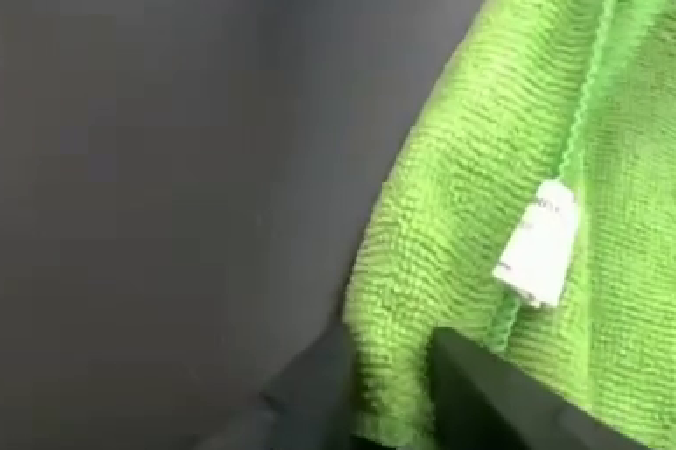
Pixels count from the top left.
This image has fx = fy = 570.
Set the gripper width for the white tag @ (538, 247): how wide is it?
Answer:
1.4cm
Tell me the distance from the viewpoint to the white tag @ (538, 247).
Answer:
11.5cm
